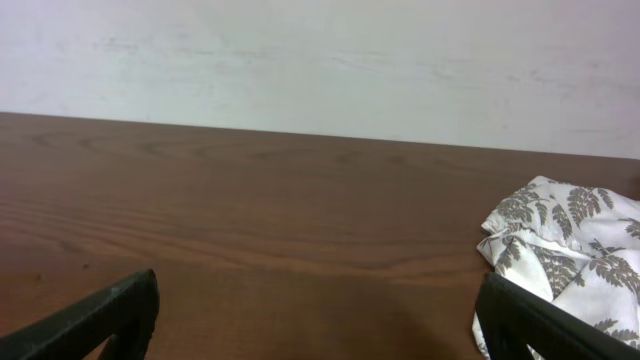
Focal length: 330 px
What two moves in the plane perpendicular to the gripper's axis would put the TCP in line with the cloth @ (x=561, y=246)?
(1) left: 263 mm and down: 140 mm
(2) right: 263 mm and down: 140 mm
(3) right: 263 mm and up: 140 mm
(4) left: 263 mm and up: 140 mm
(2) right: 263 mm and down: 140 mm
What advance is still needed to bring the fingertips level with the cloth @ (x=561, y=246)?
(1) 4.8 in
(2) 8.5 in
(2) 8.5 in
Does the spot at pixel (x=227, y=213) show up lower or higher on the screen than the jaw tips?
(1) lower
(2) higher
(2) higher
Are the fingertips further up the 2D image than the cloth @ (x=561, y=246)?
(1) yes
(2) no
(2) no
